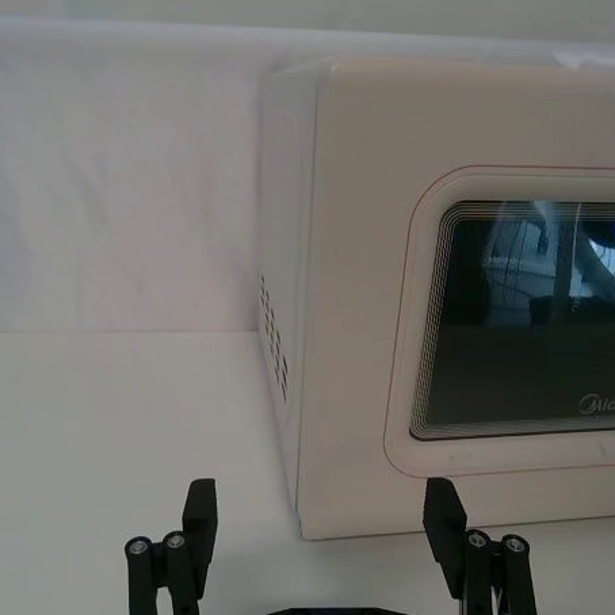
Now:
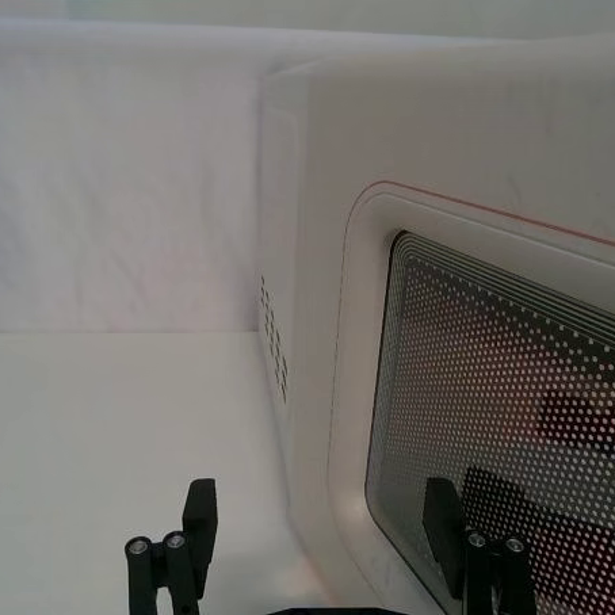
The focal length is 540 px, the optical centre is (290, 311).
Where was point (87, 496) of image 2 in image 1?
[88, 494]
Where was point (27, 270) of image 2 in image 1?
[27, 269]
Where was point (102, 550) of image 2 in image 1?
[104, 548]
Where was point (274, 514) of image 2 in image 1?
[276, 511]
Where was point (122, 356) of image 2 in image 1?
[122, 355]
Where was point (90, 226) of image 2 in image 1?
[89, 225]
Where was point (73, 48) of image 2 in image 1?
[74, 46]
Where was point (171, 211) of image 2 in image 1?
[171, 210]
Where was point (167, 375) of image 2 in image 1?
[167, 374]
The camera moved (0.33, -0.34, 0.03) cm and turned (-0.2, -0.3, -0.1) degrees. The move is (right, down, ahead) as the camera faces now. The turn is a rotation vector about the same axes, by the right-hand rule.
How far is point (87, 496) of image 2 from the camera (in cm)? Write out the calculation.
In image 1: (88, 494)
Lens distortion: small
Without the rotation = (88, 494) rotated by (0.2, 0.3, 0.1) degrees = (91, 491)
Shift in y = 491 − 496 = -5 px, too small to triangulate
Estimated depth ≈ 35.1 cm
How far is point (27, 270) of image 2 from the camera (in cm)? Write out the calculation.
In image 1: (27, 269)
Lens distortion: small
Without the rotation = (27, 269) rotated by (0.2, 0.3, 0.1) degrees = (30, 267)
Shift in x = 30 − 27 = 3 px, too small to triangulate
Estimated depth ≈ 53.4 cm
